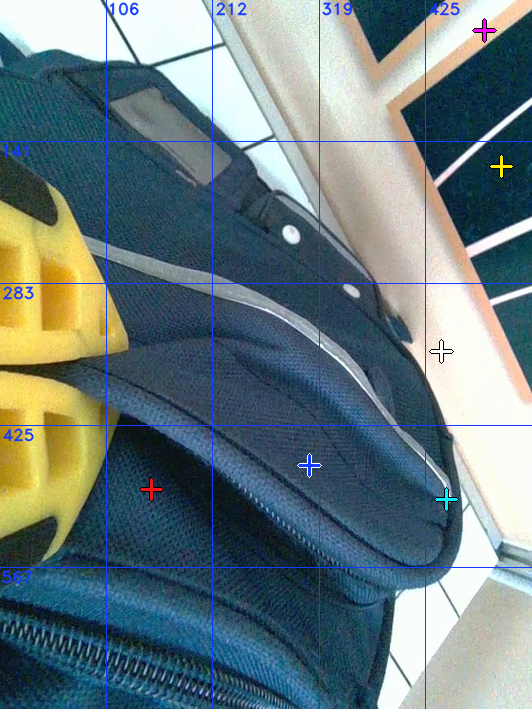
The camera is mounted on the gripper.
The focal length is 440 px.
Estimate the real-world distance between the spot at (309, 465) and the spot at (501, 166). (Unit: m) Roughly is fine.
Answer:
0.36 m
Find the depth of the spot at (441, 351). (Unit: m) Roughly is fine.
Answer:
0.50 m
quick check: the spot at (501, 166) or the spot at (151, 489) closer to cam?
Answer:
the spot at (151, 489)
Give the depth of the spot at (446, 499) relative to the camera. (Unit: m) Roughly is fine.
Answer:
0.12 m
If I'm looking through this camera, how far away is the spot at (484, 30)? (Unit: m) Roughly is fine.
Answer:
0.31 m
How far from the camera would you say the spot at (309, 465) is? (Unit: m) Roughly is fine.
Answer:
0.09 m
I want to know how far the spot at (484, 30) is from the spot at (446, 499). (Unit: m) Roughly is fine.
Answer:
0.35 m
